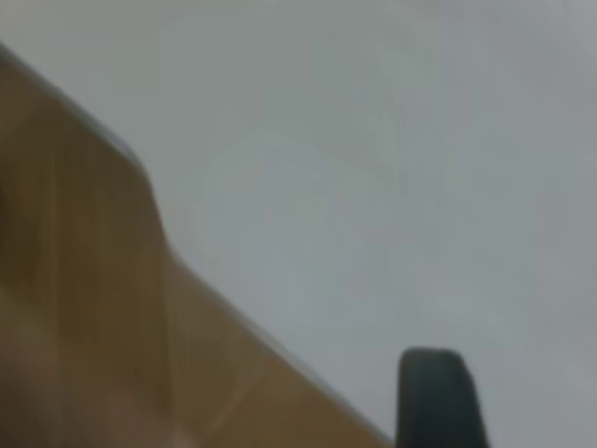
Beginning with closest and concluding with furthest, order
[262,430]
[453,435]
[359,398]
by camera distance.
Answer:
[453,435], [359,398], [262,430]

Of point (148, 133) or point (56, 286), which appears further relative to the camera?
point (56, 286)

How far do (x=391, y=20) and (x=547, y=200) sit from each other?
11.3 cm

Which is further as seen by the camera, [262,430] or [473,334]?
[262,430]

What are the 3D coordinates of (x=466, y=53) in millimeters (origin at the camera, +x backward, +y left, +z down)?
(-476, -80, -82)

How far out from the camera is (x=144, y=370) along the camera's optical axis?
4.215ft

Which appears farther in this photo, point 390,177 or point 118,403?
point 118,403

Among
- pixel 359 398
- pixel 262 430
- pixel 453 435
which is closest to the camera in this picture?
pixel 453 435

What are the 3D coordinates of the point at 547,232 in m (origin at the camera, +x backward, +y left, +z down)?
(-0.449, -0.110, 0.004)

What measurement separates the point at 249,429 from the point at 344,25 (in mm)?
871

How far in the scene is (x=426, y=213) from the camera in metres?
0.45

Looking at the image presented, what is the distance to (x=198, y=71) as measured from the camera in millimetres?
465

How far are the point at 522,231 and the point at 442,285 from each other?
45 millimetres

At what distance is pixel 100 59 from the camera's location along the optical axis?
0.46 m

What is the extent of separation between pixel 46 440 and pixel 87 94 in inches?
35.09

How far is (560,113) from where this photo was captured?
0.47 metres

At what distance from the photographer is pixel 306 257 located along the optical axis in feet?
1.45

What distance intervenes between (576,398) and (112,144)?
0.756ft

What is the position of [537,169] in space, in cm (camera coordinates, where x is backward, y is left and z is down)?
(-45.9, -10.8, -2.5)

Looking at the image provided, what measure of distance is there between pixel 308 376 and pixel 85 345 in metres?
0.92

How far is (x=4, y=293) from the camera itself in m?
1.32

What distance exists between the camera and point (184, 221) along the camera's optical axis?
17.41 inches

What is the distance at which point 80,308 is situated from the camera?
1.31 meters
